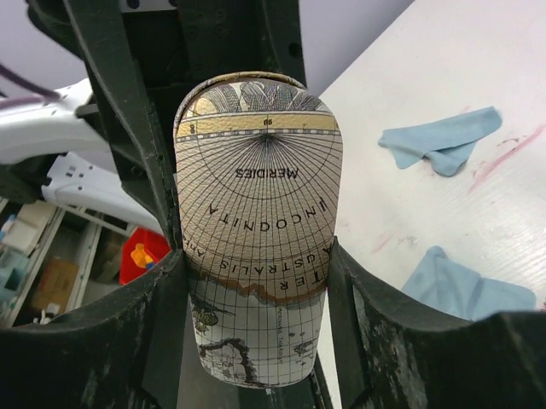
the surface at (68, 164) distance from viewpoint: 446 mm.
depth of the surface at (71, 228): 2910 mm.
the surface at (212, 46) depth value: 175 mm.
